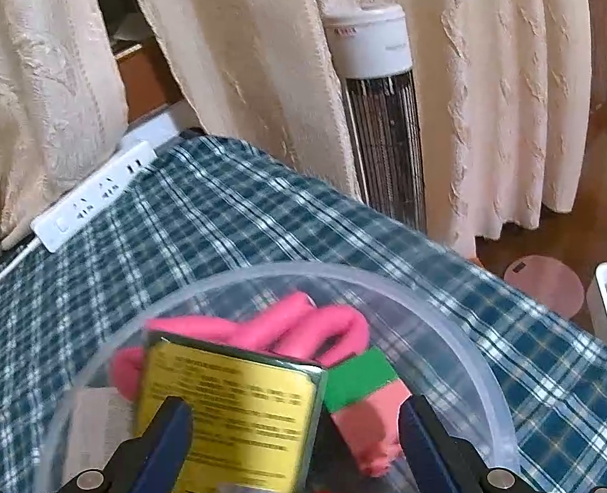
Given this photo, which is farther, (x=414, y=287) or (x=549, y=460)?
(x=414, y=287)

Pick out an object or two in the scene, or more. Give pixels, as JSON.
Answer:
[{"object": "clear bowl", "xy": [478, 360]}]

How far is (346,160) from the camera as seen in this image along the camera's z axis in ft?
1.805

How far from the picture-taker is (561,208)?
1.173 metres

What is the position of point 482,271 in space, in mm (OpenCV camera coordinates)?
(107, 12, 215)

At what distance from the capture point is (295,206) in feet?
1.028

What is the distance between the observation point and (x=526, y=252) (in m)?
1.152

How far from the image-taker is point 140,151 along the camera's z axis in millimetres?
461

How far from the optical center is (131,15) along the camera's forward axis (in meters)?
0.459

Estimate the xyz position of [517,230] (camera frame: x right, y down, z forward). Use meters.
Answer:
(0.759, -0.080, 1.233)

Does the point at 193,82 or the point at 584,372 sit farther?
the point at 193,82

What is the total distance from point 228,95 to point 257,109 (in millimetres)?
48

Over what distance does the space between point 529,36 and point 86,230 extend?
3.456ft

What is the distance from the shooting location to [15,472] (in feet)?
0.584

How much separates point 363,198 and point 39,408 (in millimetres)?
550

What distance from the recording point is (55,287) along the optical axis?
1.104 feet

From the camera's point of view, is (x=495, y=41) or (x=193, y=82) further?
(x=495, y=41)

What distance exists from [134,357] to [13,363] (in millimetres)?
211
